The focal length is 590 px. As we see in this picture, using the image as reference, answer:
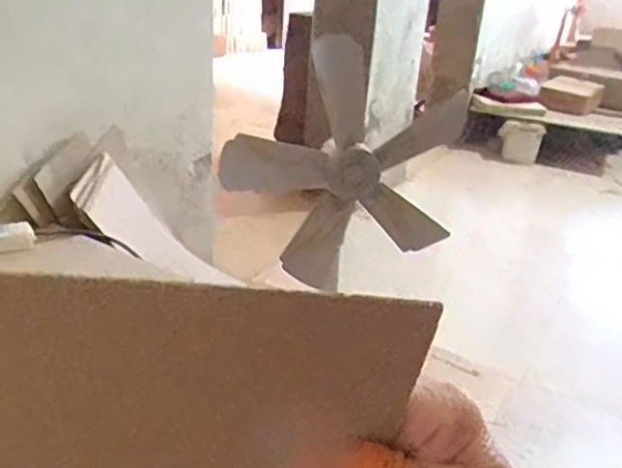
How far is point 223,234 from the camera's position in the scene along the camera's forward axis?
5.726ft

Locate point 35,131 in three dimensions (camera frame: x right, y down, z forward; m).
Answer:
(-0.469, -0.173, 1.007)

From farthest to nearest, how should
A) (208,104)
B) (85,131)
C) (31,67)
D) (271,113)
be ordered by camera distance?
(271,113) > (208,104) > (85,131) > (31,67)

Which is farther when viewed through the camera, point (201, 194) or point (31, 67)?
point (201, 194)

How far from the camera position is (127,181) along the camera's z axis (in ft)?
3.945

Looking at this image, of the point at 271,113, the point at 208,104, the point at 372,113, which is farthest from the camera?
the point at 271,113

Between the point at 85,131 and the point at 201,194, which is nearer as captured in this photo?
the point at 85,131

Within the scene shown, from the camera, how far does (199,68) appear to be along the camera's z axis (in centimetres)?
127.4

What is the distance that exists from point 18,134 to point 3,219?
0.146 m

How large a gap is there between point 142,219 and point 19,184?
0.965 ft

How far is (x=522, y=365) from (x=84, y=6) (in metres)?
1.157

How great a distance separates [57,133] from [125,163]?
0.173m

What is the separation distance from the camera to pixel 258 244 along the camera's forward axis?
1.678 meters

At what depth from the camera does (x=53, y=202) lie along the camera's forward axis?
1068mm

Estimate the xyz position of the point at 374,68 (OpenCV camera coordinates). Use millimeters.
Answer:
(223, -583, 2083)

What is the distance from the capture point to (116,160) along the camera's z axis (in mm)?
1178

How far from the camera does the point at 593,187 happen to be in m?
2.583

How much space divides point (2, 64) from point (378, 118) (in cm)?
139.8

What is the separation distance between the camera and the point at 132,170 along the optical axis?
1210 mm

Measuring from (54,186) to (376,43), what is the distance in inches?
52.96

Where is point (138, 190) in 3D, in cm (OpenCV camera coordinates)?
(-36.0, -9.0, 123.6)

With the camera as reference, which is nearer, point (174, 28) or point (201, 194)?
point (174, 28)

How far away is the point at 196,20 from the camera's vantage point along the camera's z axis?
4.000ft
